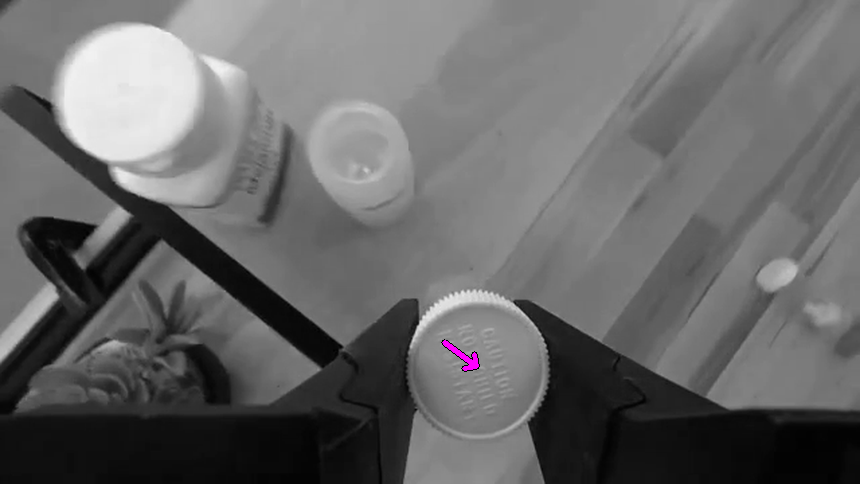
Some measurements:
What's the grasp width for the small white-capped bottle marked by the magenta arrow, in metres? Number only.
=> 0.027
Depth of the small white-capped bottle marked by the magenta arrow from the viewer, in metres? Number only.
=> 0.081
